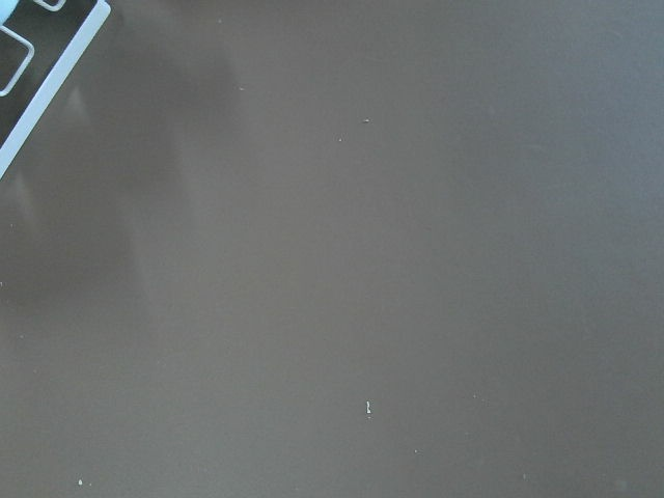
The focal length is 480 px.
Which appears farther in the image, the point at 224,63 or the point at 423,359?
the point at 224,63

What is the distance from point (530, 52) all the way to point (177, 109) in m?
0.246

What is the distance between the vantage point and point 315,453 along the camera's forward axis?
1.062ft

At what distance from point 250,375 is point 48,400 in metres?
0.149

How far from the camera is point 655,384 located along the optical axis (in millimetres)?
306

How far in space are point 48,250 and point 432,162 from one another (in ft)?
0.919

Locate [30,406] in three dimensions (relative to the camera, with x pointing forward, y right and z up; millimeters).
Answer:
(344, -216, -110)

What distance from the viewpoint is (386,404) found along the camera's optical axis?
1.053 ft

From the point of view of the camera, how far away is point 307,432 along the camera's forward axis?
1.066 ft

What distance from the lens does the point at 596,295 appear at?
0.312m

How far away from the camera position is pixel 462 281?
0.320 metres

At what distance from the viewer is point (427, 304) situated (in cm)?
32.2

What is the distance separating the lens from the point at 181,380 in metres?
0.335

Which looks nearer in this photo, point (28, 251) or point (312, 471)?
point (312, 471)

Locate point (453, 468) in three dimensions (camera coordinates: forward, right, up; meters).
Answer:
(0.315, 0.079, -0.141)

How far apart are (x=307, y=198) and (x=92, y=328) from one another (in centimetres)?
17.8

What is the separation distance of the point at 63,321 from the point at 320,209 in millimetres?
200

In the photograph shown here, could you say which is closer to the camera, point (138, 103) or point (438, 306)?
point (438, 306)

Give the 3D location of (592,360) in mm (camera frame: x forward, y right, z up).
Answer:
(310, 168, -70)

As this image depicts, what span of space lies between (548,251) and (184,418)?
0.886 feet

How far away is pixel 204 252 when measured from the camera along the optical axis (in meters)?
0.338
